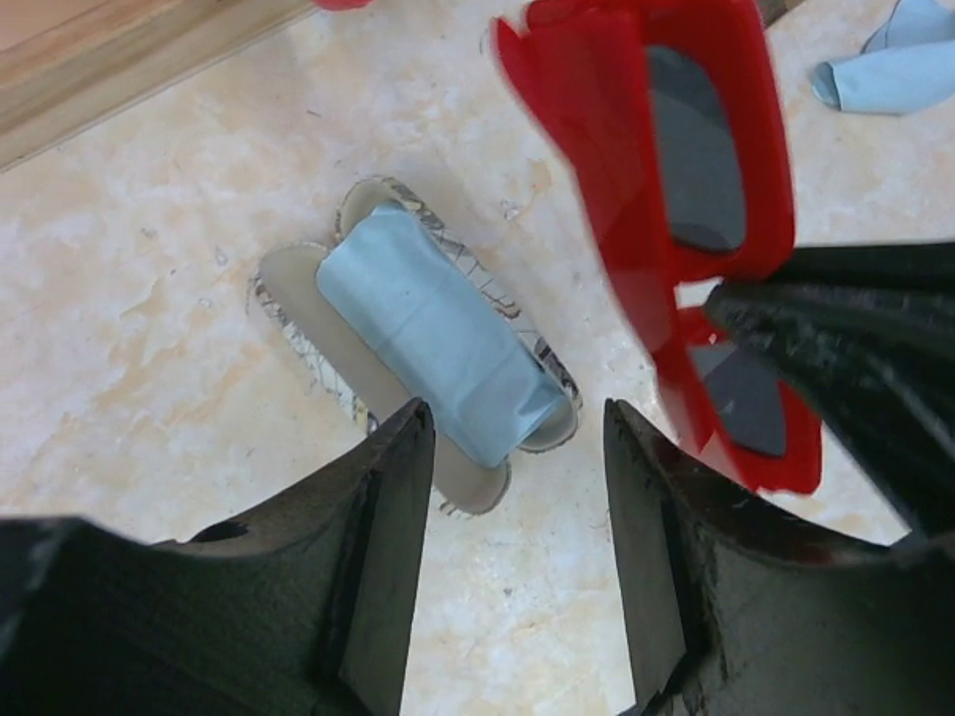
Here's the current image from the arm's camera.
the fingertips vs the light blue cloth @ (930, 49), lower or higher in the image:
lower
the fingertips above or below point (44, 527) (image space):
above
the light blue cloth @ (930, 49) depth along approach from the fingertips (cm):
26
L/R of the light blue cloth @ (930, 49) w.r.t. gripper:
right
